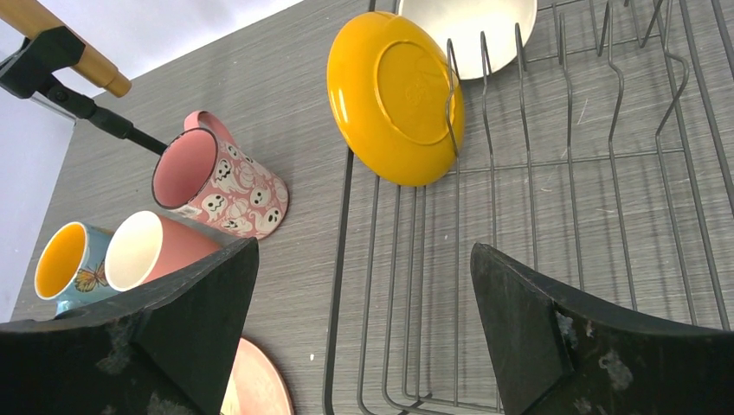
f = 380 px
Suppose a grasp at the current spot misses the pink mug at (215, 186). Seen from the camera, which side of the empty grasp is the pink mug on, right or left?
left
Suppose a hand presses on the camera-view left side of the pink mug and shoves it sideways; will the pink mug go toward the gripper or away from the gripper?
toward the gripper
